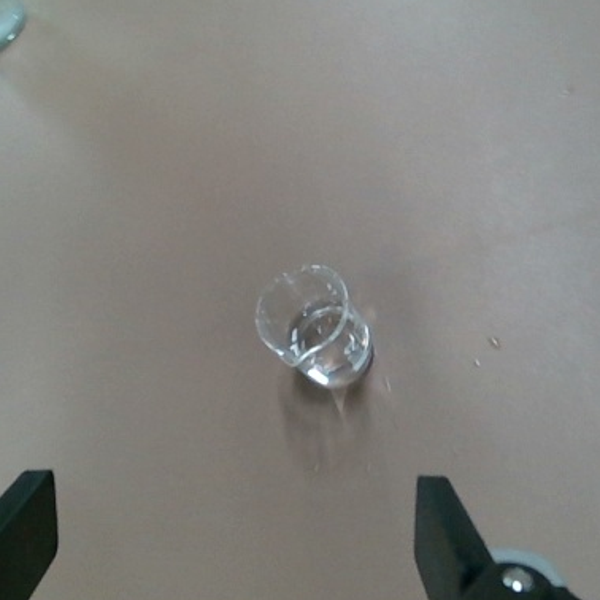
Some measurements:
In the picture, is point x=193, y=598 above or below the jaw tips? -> In the picture, point x=193, y=598 is below the jaw tips.
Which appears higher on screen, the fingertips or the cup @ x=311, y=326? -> In the camera image, the cup @ x=311, y=326 appears higher than the fingertips.
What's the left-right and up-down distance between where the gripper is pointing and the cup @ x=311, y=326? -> Needs 3.0 centimeters right and 0.3 centimeters up to point at the cup @ x=311, y=326.
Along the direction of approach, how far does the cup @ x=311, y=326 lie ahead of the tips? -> 18.9 centimeters ahead.
